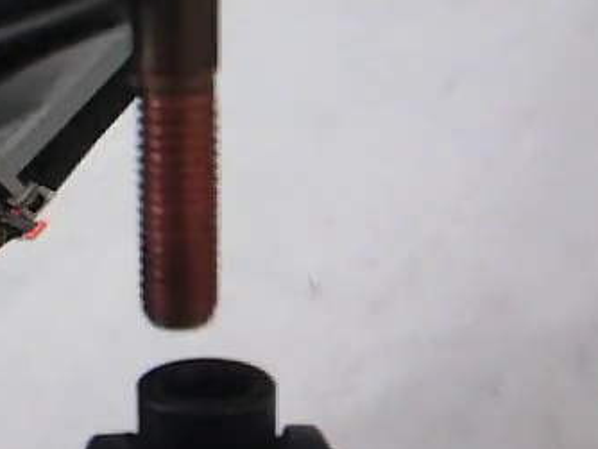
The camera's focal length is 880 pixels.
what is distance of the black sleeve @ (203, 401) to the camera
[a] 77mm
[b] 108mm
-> b
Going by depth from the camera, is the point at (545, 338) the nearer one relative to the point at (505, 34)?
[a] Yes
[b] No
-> a
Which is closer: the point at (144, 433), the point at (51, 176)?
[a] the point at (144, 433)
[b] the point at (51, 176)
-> a
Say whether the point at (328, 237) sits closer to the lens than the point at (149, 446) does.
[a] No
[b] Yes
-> a
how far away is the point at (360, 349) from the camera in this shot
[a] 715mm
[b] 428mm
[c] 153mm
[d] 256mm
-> b
